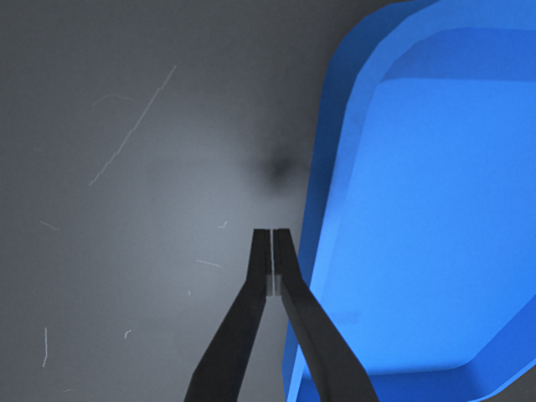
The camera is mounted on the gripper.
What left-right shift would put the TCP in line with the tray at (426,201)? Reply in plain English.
It's 83 millimetres to the right.
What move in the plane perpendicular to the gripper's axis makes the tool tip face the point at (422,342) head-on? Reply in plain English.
133 millimetres to the right and 146 millimetres down, then it's aligned.
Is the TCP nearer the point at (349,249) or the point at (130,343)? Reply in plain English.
That's the point at (349,249).
